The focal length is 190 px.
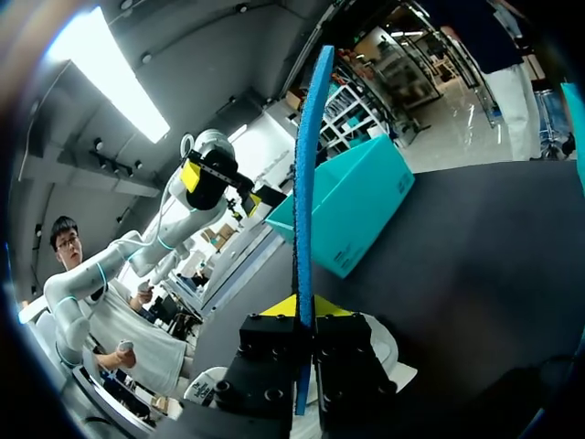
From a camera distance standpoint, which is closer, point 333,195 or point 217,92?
point 333,195

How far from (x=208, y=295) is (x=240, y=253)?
40.7cm

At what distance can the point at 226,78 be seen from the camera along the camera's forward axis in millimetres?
2931

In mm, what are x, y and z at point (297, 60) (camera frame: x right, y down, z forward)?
(-208, -3576, 3048)

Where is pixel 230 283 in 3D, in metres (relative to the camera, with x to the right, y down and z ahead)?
(-0.494, 0.375, 1.139)

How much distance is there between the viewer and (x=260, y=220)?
1884 millimetres

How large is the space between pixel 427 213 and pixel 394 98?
3.329 m

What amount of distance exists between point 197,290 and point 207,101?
3.869 metres

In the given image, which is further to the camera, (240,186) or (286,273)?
(286,273)

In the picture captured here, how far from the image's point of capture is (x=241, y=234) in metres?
2.374

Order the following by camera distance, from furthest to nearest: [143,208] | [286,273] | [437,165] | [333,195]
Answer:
[143,208] → [437,165] → [286,273] → [333,195]

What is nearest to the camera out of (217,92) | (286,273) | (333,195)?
(333,195)

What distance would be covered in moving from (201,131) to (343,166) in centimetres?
491.7

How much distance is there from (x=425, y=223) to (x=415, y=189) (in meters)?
0.126

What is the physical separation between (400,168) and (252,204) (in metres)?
0.335

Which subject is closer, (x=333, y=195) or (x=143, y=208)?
(x=333, y=195)

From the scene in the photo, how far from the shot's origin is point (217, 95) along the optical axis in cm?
329.0

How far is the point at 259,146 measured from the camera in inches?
176.26

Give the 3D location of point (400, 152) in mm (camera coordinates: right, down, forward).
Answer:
(1487, -1156, 2640)

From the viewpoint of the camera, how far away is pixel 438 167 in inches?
64.81

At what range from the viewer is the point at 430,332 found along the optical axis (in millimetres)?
163

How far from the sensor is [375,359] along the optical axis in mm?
61

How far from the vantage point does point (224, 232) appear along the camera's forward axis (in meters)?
4.200
